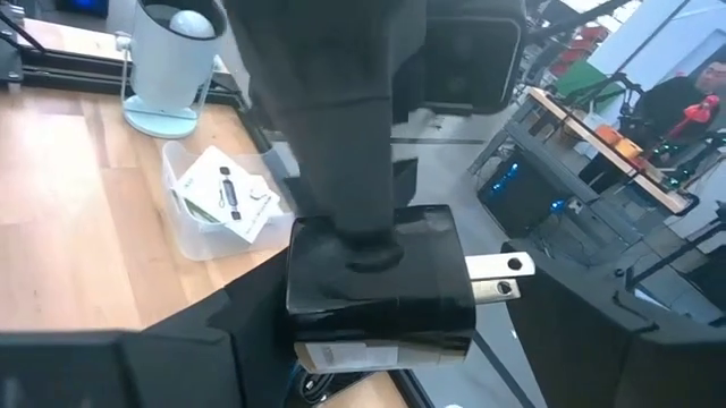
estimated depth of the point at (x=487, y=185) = 295 centimetres.
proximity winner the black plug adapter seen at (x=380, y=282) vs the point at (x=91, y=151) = The black plug adapter seen at (x=380, y=282).
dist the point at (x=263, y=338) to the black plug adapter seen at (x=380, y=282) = 3 centimetres.
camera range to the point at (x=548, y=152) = 285 centimetres.
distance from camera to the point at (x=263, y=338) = 8 centimetres.
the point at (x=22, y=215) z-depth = 38 centimetres.
